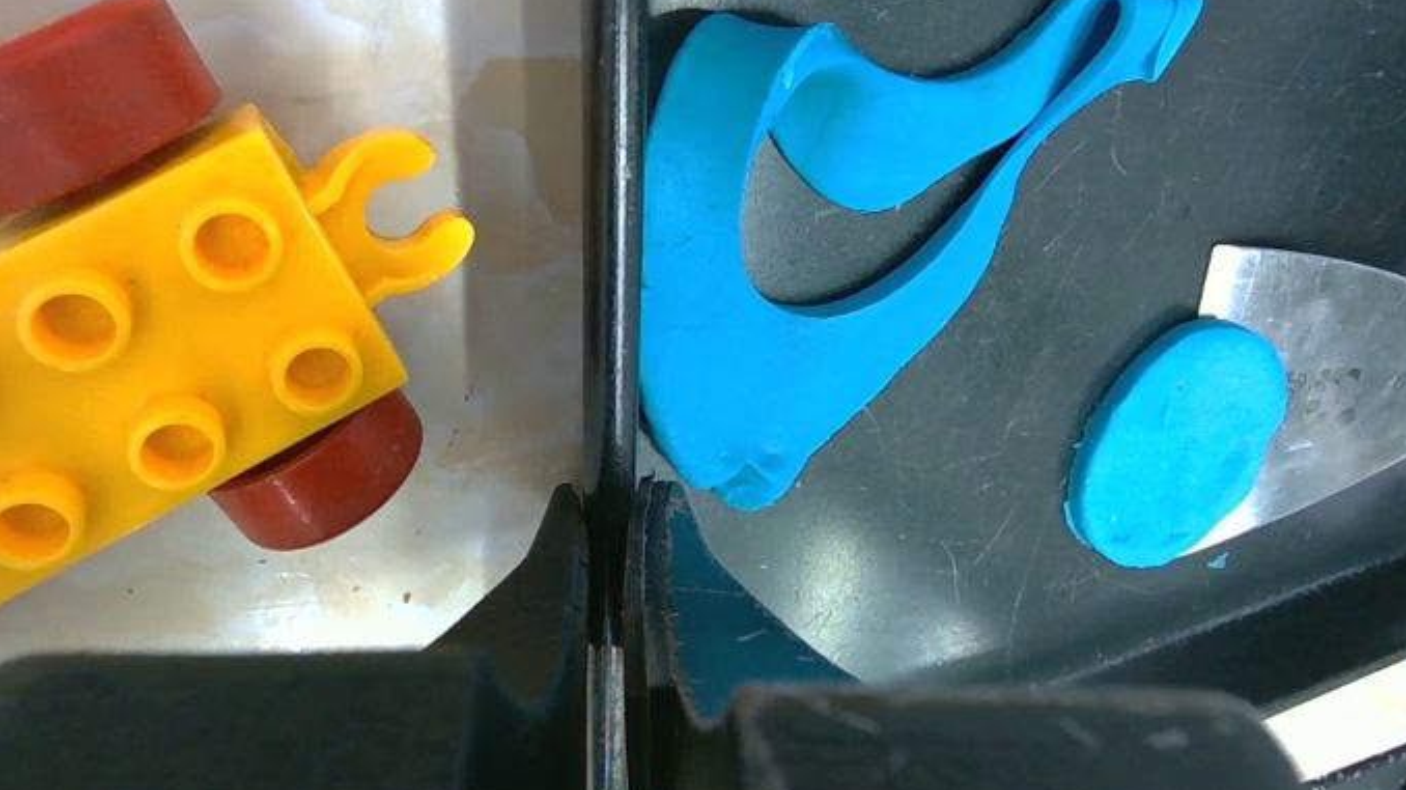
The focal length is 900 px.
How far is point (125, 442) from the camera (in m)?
0.09
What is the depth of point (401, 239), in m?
0.10
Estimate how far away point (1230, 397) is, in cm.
20.8
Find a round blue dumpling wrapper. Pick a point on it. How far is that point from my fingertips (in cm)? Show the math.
Where the fingertips would meet: pixel (626, 504), depth ≈ 14.9 cm
Round blue dumpling wrapper: pixel (1189, 417), depth ≈ 20.5 cm
Forward = object depth - fingertip depth = 20.5 - 14.9 = 5.6 cm
Right of the fingertips ≈ 13.0 cm
Down from the fingertips ≈ -1.2 cm
Total distance = √(forward² + right² + down²) = √(5.6² + 13.0² + (-1.2)²) = 14.2 cm
